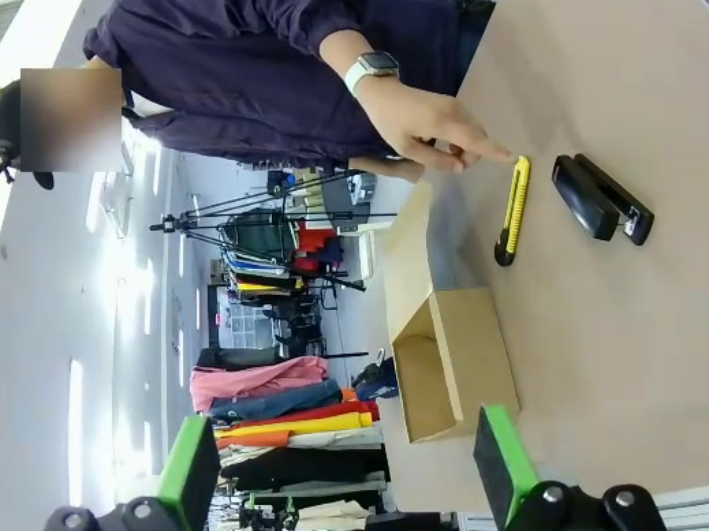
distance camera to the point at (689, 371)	331 millimeters
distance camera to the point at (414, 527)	2395 millimeters
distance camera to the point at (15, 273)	2566 millimeters
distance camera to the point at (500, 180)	627 millimeters
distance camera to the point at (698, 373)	321 millimeters
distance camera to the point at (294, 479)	2115 millimeters
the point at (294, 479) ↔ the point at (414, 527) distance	790 millimeters
